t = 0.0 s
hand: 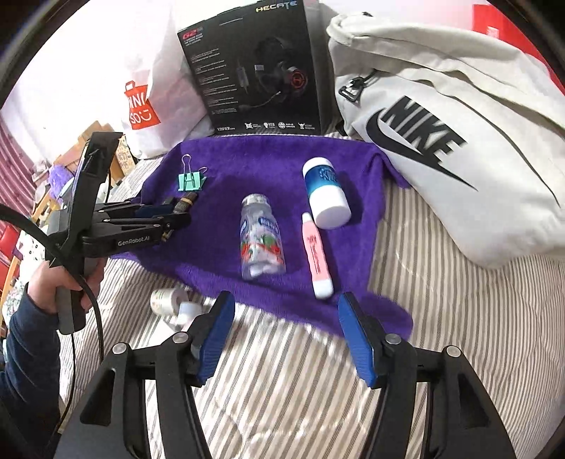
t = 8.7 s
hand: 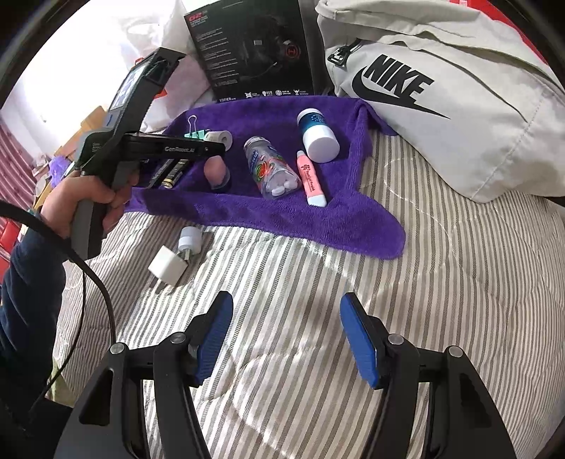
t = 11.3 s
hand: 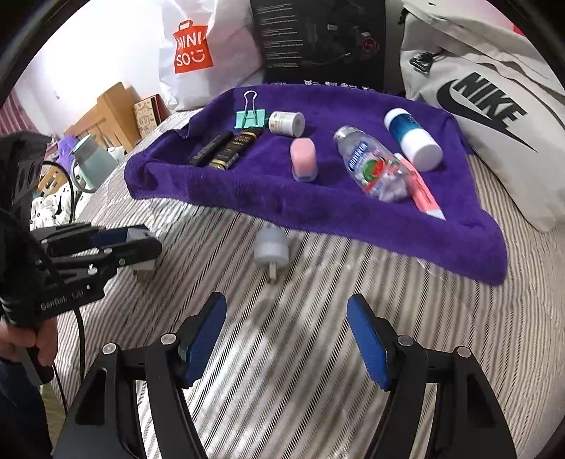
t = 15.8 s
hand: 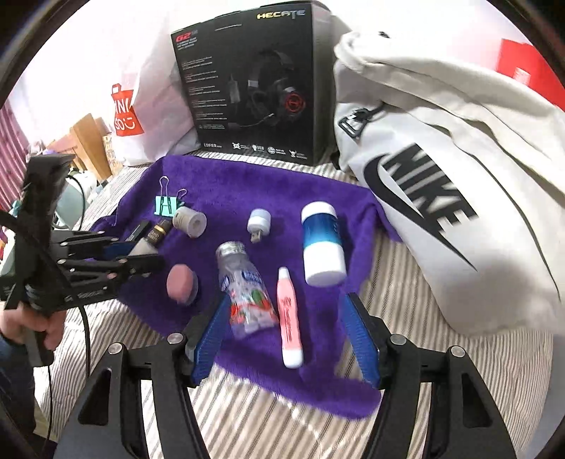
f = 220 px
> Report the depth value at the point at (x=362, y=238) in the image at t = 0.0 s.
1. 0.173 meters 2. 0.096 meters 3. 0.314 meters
1. 0.173 meters
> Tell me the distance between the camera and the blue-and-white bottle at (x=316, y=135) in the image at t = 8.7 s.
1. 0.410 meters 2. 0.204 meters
2. 0.204 meters
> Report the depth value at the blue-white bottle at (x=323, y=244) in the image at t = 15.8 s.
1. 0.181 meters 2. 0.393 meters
1. 0.181 meters
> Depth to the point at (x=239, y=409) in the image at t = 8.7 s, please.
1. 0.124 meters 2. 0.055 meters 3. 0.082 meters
1. 0.124 meters
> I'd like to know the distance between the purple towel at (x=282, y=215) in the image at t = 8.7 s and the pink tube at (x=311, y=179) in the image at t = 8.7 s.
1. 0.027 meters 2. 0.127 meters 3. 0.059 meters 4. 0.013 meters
3. 0.059 meters
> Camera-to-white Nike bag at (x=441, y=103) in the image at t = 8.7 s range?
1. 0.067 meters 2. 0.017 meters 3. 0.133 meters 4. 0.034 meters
3. 0.133 meters
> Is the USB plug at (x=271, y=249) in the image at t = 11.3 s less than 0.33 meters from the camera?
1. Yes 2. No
1. Yes
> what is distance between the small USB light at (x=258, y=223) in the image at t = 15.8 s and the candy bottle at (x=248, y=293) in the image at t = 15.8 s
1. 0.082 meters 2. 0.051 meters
1. 0.082 meters
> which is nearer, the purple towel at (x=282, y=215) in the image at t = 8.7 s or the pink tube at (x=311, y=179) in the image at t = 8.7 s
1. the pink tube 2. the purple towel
2. the purple towel
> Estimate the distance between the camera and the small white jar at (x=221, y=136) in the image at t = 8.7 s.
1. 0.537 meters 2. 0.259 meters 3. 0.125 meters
2. 0.259 meters
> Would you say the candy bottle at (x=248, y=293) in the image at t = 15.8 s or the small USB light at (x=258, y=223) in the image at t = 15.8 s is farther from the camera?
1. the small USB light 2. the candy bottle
1. the small USB light
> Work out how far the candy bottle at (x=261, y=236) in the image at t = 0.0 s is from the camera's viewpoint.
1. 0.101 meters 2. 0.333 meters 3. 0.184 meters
3. 0.184 meters
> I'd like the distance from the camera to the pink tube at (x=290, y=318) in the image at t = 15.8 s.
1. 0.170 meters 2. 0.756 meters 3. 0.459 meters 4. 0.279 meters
1. 0.170 meters
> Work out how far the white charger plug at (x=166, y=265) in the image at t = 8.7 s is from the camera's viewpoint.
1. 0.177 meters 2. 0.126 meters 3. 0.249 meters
1. 0.177 meters
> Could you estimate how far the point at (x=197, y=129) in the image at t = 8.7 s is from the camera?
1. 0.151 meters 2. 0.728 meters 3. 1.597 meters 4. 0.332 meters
4. 0.332 meters
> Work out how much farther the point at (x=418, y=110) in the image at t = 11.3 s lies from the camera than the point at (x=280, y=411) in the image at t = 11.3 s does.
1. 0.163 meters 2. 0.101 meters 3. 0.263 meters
2. 0.101 meters
